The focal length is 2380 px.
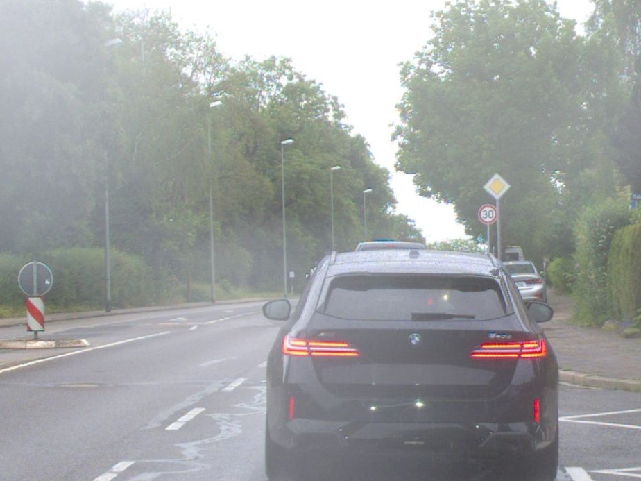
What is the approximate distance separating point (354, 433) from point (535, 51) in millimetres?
56890

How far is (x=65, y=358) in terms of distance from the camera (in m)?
34.0

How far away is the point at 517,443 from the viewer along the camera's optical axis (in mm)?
14143

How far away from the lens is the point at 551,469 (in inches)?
560

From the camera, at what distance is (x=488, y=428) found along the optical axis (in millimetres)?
14121

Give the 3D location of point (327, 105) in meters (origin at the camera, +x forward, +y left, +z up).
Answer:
(14.20, -0.04, 0.80)

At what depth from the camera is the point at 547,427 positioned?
46.2ft

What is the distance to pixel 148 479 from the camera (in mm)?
15642

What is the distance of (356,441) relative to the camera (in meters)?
14.2

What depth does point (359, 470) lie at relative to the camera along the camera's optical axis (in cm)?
1413

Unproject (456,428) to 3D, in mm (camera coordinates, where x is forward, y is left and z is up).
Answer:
(14088, -808, -1111)

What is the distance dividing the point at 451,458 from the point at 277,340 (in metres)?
1.25

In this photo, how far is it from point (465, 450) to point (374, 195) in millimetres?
1604

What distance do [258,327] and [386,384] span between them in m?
0.84

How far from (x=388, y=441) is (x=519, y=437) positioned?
30.9 inches

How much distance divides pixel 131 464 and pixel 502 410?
3.61m

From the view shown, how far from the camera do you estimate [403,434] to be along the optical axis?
14.2m

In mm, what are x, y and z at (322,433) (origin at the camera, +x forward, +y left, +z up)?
(14196, -13, -1143)
